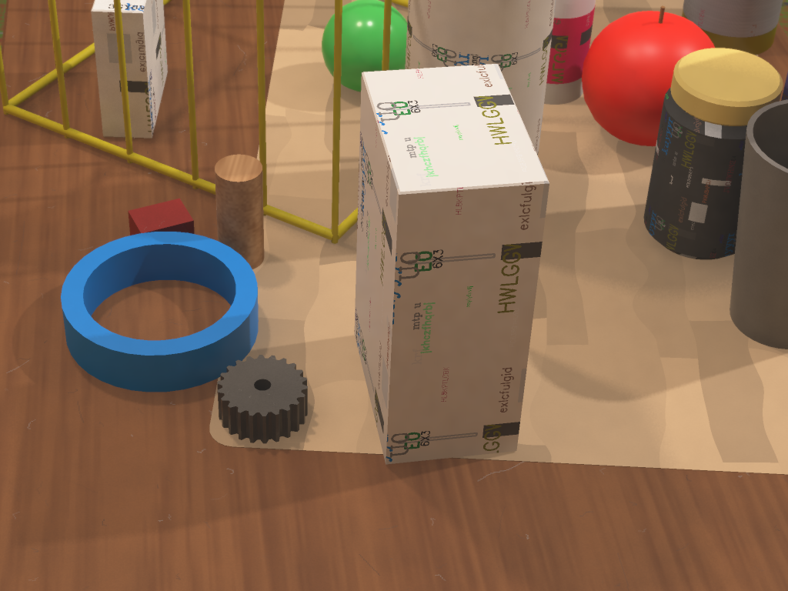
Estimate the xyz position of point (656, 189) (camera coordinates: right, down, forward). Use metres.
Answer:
(0.142, -0.057, 0.850)

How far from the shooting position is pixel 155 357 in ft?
2.46

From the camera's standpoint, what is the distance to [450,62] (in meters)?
0.80

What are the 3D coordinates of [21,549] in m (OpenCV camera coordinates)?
(-0.162, 0.111, 0.686)

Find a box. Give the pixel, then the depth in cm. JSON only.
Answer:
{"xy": [445, 259], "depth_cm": 65.9}

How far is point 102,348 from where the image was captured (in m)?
0.75

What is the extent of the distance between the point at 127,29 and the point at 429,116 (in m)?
0.28

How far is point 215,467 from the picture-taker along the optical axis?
28.67 inches

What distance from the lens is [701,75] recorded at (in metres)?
0.81

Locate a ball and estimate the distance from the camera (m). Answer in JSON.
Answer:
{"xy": [365, 41], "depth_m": 0.940}

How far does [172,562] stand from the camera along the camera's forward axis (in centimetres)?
68.3

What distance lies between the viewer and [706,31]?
1026 mm

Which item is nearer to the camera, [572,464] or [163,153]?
[572,464]

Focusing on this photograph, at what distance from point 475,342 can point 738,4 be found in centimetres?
41.8

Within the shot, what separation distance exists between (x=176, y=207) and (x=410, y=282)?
22.7cm

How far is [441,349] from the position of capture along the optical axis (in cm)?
69.2

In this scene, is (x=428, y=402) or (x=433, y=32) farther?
(x=433, y=32)

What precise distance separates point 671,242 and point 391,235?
0.25 metres

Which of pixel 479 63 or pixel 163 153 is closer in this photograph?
pixel 479 63
